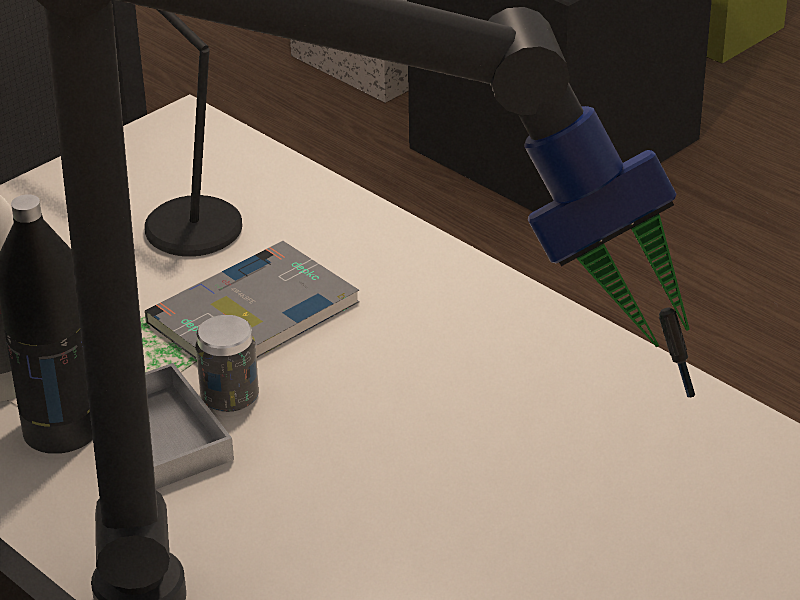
(1) Tell me the distance from the viewpoint to the screwdriver at 676,345.
(A) 0.93 m (B) 1.87 m
Solution: B
(2) How far from the camera would you say the bottle at 43,332 is?
(A) 3.82 m (B) 2.07 m (C) 1.12 m
Solution: B
(3) Is the book at 258,296 less than 3.2 m out from the lens?
(A) Yes (B) No
Solution: A
